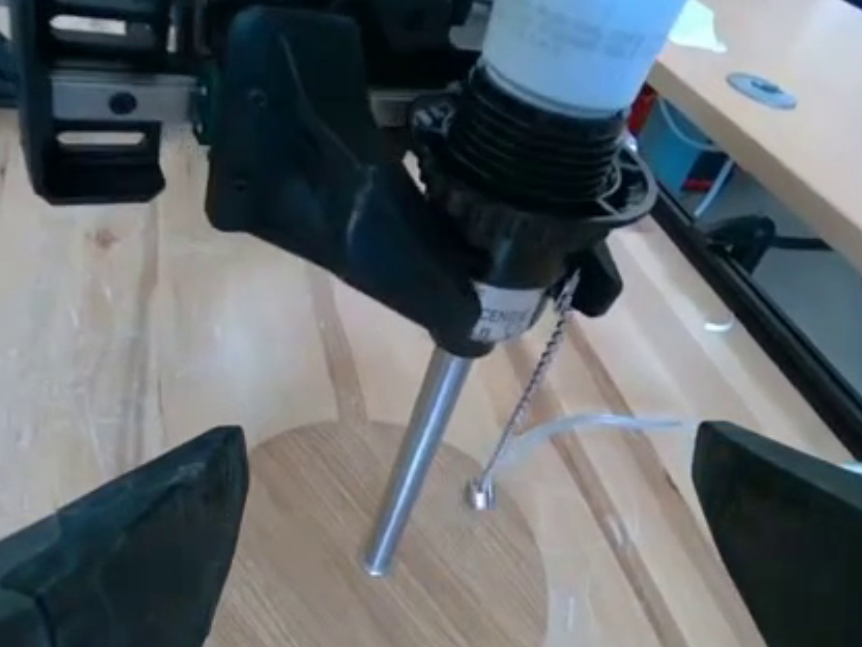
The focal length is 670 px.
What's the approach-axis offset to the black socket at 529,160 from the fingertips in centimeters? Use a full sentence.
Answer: Counting only the direction the gripper points, the black socket at 529,160 is ahead of the jaw tips by 4.6 cm.
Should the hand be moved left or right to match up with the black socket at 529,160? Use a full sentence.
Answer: To line up with the black socket at 529,160, the gripper must shift right.
